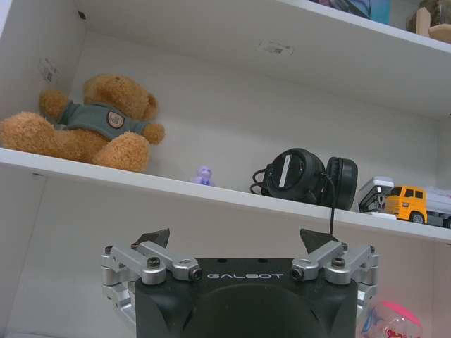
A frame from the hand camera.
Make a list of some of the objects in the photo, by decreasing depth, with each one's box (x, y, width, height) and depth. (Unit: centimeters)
- wooden object: [416, 7, 15, 30]; 61.0 cm
- clear plastic jar: [357, 301, 65, 37]; 61.0 cm
- yellow toy truck: [385, 186, 66, 42]; 59.3 cm
- brown teddy bear: [0, 75, 165, 97]; 49.2 cm
- small purple toy figurine: [191, 165, 23, 22]; 47.7 cm
- black headphones: [250, 149, 108, 61]; 45.5 cm

